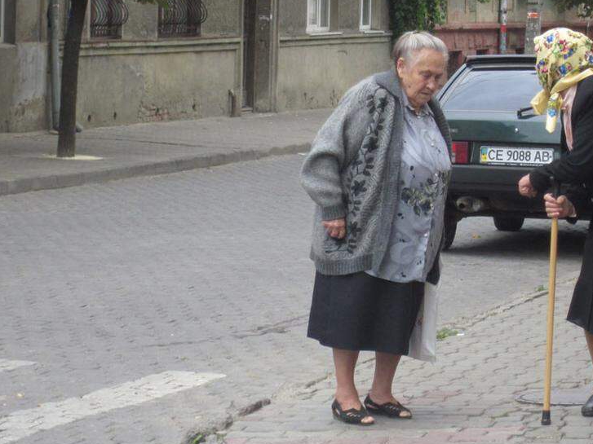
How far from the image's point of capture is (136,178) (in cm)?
1902

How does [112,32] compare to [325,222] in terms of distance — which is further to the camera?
[112,32]

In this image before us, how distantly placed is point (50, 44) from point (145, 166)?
4.96 m

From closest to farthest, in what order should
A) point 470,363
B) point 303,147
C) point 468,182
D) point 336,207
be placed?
point 336,207 → point 470,363 → point 468,182 → point 303,147

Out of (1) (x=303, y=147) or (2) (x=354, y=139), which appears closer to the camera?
(2) (x=354, y=139)

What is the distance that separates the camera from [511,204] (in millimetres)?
12685

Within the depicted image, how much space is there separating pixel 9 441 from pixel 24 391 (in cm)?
104

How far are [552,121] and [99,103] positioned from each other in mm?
18491

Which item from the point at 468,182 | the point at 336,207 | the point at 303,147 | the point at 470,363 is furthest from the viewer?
the point at 303,147

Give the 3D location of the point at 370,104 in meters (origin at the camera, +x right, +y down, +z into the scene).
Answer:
(0.30, -0.48, 6.62)

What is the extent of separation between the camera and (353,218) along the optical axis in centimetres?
664

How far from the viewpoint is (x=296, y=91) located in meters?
31.1

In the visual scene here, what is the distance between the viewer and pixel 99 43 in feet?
80.5

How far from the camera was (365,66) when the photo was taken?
110ft

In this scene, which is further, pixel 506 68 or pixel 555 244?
pixel 506 68

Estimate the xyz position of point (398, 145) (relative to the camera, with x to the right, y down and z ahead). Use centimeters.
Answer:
(42, -31, 664)

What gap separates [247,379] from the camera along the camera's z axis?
26.8ft

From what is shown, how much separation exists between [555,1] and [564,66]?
33.9 m

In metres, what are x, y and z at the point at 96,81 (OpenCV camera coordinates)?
(-3.03, -2.14, 24.57)

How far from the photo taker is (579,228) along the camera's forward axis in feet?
49.5

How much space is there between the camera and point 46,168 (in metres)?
18.4

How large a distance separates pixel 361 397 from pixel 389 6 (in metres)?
27.7

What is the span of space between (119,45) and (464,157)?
1305 cm
